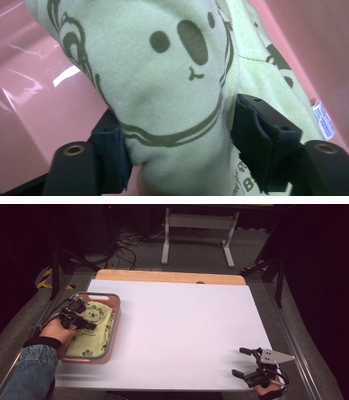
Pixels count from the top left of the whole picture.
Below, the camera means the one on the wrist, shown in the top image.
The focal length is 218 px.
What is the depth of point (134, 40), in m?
0.059
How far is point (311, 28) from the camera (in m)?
0.133
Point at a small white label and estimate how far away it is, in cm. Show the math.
Pixel: (325, 120)
Endpoints: (315, 104), (332, 137)
Apparent span = √((332 - 315)² + (137 - 104)²) = 37 px
Actual span ≈ 2.6 cm
Distance = focal length × actual span / apparent span = 218 × 2.6 / 37 = 15.3 cm
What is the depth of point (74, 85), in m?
0.137
